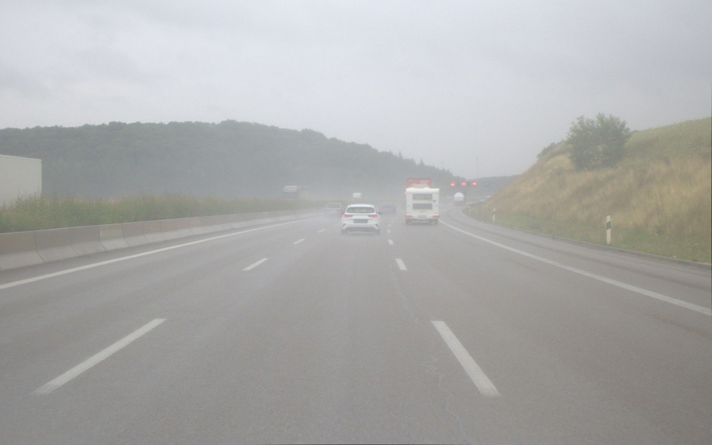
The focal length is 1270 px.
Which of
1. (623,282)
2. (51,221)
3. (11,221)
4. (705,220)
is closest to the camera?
(623,282)

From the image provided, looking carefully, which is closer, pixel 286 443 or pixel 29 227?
pixel 286 443

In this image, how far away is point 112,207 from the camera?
131 feet

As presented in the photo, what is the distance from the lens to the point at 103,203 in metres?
39.3

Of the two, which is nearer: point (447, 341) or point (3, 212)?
point (447, 341)

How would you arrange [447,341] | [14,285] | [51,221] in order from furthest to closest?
[51,221]
[14,285]
[447,341]

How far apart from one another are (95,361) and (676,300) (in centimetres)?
1096

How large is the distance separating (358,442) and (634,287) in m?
15.7

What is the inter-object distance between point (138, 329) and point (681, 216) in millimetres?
36903

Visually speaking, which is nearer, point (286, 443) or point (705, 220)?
point (286, 443)

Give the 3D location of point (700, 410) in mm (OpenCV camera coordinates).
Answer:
(2558, 1411, 9378)

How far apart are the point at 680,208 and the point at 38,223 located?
29.9 m

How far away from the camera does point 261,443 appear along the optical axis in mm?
7979

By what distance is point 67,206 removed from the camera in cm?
3498

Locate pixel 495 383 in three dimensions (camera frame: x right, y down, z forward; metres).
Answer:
(1.19, 1.38, 10.64)

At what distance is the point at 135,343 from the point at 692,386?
578cm

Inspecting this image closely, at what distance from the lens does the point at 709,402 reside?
385 inches

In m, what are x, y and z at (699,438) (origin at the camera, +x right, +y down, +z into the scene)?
(2.22, 1.41, 8.16)

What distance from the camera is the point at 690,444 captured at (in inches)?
317

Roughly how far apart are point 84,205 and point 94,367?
26.2m

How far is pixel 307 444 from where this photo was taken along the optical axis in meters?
7.89

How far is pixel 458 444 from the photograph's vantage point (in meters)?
7.95

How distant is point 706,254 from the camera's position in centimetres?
3576
